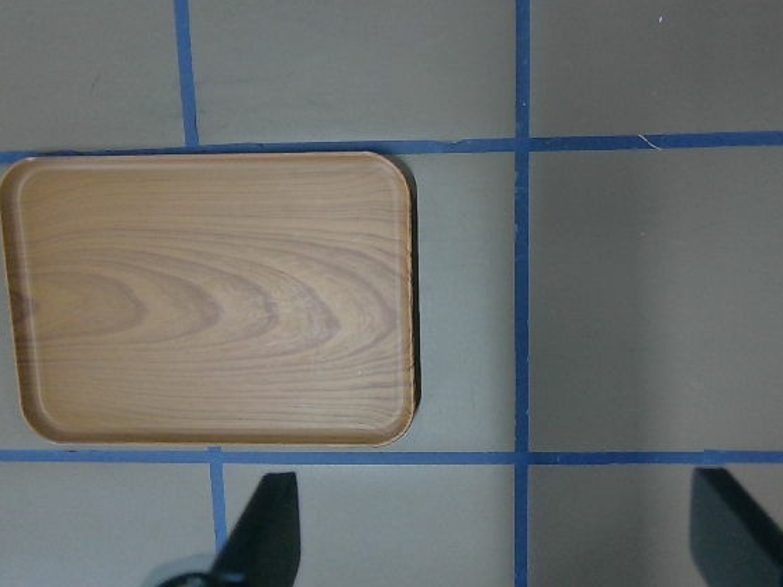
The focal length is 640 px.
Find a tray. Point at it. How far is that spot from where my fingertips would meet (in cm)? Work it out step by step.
Where the fingertips would meet: pixel (490, 487), depth ~ 16.0 cm
Tray: pixel (214, 295), depth ~ 49.1 cm
Ahead = object depth - fingertip depth = 49.1 - 16.0 = 33.1 cm
Right of the fingertips ~ -18.4 cm
Down from the fingertips ~ -2.7 cm
Straight-line distance = sqrt(ahead**2 + right**2 + down**2) = sqrt(33.1**2 + (-18.4)**2 + (-2.7)**2) = 38.0 cm
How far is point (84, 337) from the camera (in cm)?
50.0
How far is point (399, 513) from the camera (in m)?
0.512
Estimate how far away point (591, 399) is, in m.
0.492
